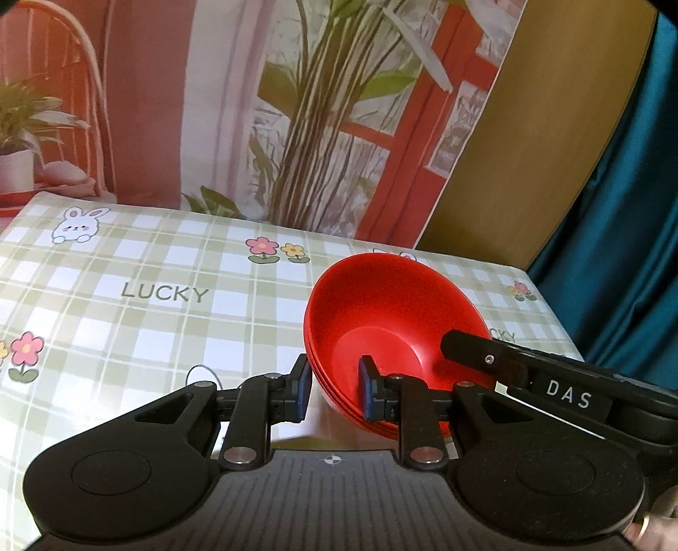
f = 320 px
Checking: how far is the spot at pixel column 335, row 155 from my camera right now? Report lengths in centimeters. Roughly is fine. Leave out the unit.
39

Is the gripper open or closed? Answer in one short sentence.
The gripper is partly open, with a gap between its two fingers.

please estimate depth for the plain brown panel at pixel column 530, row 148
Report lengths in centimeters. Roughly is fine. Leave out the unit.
38

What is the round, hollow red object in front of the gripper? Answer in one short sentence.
It is a red bowl, which looks like it may be a stack of them.

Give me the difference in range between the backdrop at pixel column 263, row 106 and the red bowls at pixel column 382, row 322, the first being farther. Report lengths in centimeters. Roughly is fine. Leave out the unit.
12

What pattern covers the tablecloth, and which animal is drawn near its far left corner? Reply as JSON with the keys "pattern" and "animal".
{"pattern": "checked", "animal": "rabbit"}

